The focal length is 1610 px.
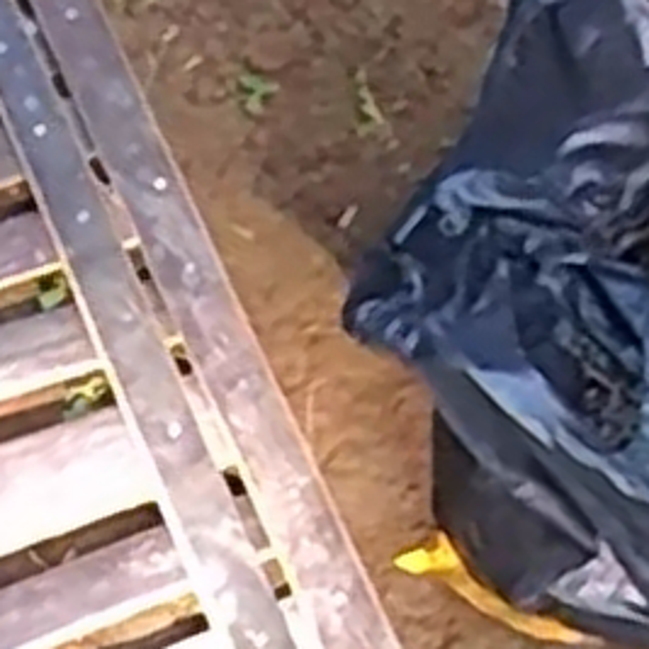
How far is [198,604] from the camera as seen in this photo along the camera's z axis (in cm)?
53.9

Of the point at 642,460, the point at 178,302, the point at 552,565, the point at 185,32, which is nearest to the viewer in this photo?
the point at 642,460

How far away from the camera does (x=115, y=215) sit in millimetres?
592

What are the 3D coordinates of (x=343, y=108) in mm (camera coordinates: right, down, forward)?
(8, -86, 649)

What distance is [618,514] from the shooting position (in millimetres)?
466

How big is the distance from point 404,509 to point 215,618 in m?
0.09

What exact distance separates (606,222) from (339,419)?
0.12 m

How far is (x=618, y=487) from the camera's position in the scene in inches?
17.93

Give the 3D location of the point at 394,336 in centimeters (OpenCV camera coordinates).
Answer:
(2.0, 0.3, 46.5)

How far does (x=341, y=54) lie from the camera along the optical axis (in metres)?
0.66

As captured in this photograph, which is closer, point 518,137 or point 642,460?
point 642,460

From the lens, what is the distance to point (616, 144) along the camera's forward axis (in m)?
0.55

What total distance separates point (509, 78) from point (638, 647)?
19.2cm

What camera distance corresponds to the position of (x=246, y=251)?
60.9 centimetres

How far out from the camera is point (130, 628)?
1.779 feet

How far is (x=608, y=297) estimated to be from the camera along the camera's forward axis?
48.7cm

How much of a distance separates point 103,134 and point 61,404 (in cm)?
10.7

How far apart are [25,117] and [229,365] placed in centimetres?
13.2

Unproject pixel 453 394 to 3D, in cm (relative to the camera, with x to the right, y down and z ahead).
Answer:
(3.7, 2.0, 46.8)

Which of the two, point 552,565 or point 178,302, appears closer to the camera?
point 552,565

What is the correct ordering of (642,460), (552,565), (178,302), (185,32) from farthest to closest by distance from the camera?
(185,32), (178,302), (552,565), (642,460)

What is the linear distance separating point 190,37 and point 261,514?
215 millimetres

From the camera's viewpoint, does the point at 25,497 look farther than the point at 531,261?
Yes
